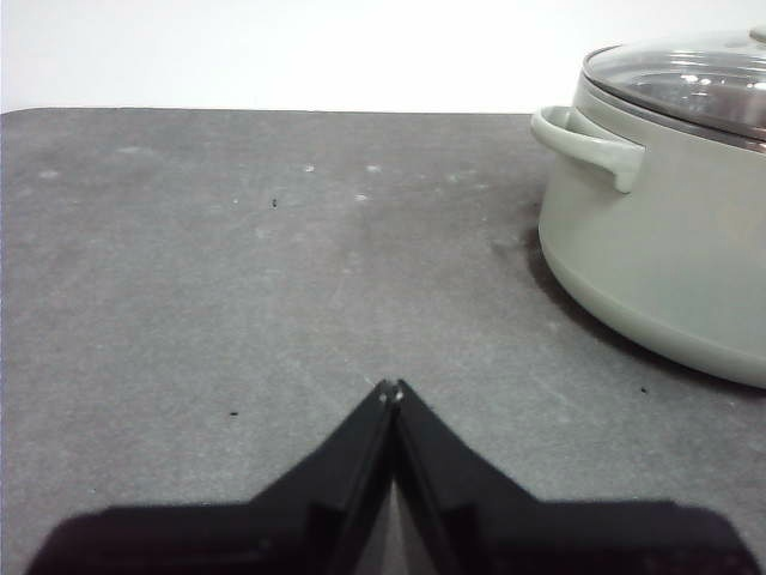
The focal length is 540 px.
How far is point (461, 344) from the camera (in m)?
0.327
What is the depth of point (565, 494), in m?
0.243
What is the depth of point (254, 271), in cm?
38.5
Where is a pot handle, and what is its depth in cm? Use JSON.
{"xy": [620, 156], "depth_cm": 26.9}
